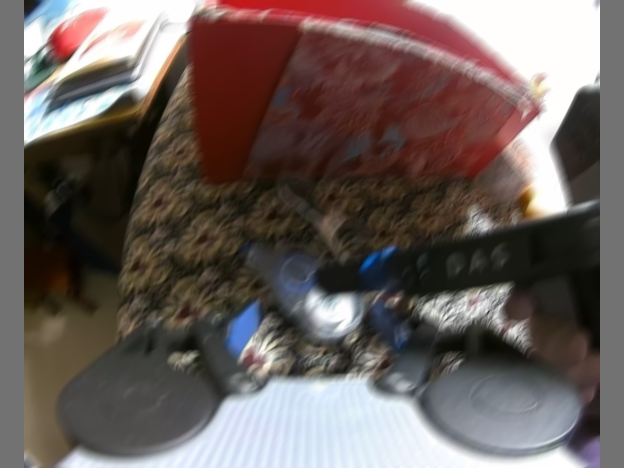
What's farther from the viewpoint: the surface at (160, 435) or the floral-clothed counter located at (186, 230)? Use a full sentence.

Of the surface at (160, 435) and the floral-clothed counter located at (186, 230), the one with the larger depth is the floral-clothed counter located at (186, 230).

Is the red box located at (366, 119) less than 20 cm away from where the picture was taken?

Yep.

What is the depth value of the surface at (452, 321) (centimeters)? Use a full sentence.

From where the picture was taken, the surface at (452, 321) is about 18.6 cm away.

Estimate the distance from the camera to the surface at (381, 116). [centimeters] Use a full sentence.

The distance from the camera to the surface at (381, 116) is 15.6 cm.

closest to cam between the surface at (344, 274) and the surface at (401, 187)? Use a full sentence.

The surface at (344, 274) and the surface at (401, 187) differ in depth, and the closer of them is the surface at (344, 274).

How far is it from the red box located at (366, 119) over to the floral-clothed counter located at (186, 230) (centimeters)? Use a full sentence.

The real-world distance between the red box located at (366, 119) and the floral-clothed counter located at (186, 230) is approximately 13.8 cm.

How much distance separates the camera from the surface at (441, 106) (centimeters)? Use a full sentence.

The distance from the camera to the surface at (441, 106) comes out to 15.3 cm.

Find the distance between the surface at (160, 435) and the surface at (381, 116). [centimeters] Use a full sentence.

From the surface at (160, 435) to the surface at (381, 116) it is 18.3 cm.

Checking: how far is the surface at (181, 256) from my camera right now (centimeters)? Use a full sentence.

The surface at (181, 256) has a depth from the camera of 15.5 cm.

